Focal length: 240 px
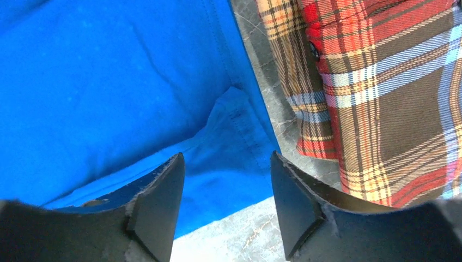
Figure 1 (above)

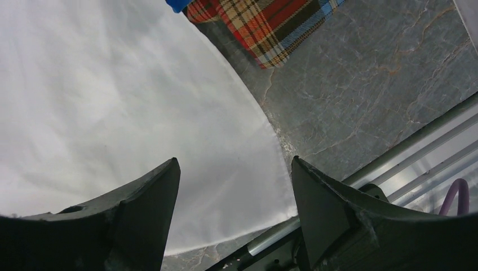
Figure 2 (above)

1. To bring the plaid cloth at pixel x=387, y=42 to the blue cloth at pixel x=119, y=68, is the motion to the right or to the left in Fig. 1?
left
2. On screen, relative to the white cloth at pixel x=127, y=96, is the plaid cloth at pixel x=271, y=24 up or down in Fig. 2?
up
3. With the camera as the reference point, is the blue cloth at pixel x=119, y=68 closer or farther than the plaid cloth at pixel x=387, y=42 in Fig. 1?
farther
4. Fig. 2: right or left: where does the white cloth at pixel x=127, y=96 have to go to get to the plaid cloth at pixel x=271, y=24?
right
